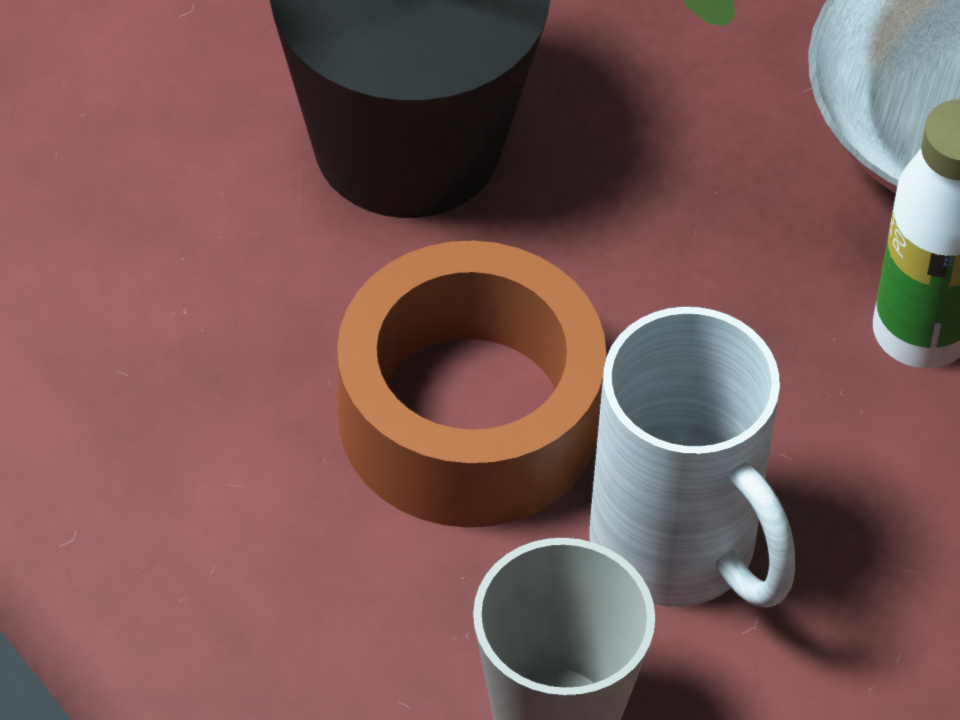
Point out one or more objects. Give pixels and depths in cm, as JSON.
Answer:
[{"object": "mug", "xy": [690, 490], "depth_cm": 152.9}]

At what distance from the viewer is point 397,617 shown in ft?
5.231

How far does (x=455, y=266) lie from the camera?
1.632 metres

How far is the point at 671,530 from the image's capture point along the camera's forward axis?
1.554m

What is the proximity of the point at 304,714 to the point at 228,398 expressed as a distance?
0.495ft

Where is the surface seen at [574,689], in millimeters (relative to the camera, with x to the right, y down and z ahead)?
(35, 121, 1486)

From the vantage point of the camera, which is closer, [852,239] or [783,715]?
[783,715]

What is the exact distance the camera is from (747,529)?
5.174ft

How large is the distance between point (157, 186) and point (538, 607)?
0.283 metres

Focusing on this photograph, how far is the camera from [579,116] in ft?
5.697

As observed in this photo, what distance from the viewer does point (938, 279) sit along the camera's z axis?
1.615 metres

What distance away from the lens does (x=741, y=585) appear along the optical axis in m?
1.571

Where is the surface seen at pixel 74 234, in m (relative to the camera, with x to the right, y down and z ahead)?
(-0.170, -0.053, 1.695)

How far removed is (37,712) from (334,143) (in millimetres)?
353

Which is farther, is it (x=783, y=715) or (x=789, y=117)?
(x=789, y=117)

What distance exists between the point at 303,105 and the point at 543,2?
11.0cm

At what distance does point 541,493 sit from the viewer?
5.293ft
